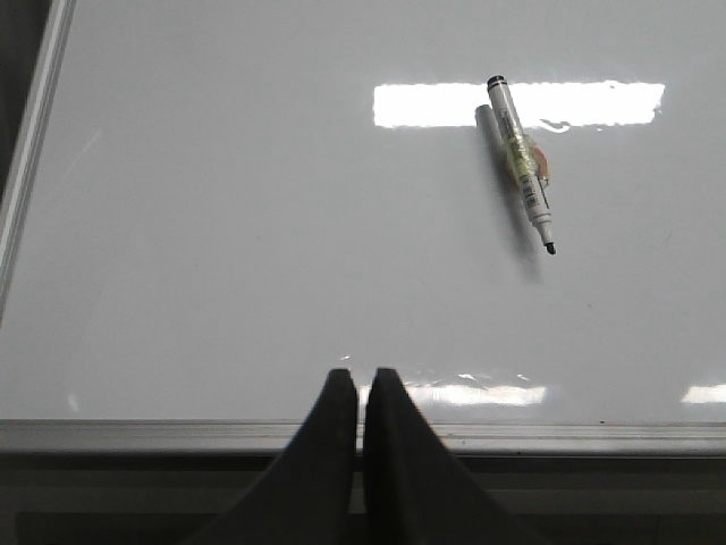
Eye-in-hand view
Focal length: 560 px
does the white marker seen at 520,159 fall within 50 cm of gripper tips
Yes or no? Yes
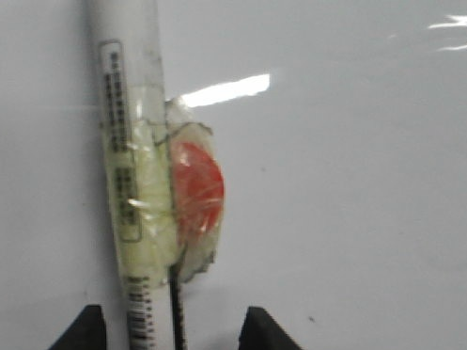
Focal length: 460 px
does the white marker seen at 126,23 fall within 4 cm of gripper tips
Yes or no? No
